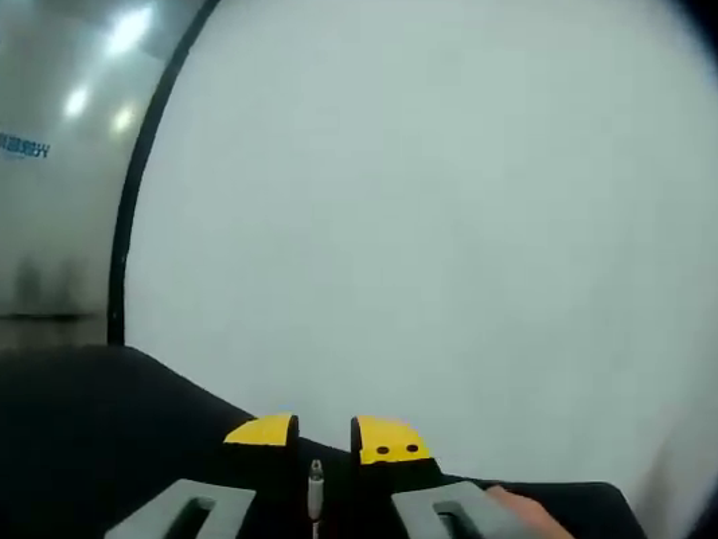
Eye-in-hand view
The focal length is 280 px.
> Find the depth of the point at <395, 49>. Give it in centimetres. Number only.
41.2
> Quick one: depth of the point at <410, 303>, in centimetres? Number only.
37.9
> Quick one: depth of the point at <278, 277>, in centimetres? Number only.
44.9
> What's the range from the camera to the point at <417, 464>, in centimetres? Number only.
6.8
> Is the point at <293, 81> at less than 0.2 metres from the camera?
nope
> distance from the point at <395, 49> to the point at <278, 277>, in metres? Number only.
0.475
